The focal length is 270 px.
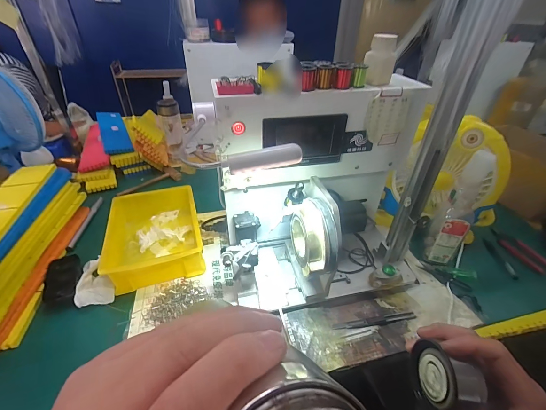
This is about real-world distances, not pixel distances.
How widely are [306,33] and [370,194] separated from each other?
198.7cm

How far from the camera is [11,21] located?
68.8 centimetres

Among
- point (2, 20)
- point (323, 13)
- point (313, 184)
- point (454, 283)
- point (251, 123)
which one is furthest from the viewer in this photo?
point (323, 13)

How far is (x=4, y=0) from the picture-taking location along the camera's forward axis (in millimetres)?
666

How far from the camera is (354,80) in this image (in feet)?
1.379

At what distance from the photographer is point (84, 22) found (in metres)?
1.777

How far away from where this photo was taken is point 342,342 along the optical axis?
0.442 metres

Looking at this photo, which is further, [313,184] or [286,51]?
[286,51]

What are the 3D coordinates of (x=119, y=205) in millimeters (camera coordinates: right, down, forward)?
(-349, 2, 612)

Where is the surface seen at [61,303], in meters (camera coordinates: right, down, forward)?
(-0.369, 0.172, 0.470)

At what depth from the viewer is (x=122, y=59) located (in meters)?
1.923

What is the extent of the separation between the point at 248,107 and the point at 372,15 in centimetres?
221.9

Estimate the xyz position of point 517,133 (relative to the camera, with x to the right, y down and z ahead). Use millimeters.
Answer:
(797, -233, 881)

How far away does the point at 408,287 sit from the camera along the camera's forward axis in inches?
21.31

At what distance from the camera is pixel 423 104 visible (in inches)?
17.74

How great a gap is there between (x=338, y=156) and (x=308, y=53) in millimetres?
2034

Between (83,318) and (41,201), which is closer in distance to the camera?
(83,318)

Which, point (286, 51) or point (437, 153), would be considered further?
point (286, 51)

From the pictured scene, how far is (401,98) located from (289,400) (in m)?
0.463

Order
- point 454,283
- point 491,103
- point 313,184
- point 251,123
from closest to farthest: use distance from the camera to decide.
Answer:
point 251,123
point 313,184
point 454,283
point 491,103

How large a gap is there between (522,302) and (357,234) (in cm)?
31.8

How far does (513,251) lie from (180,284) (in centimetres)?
74.0

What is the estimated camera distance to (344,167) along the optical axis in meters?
0.496
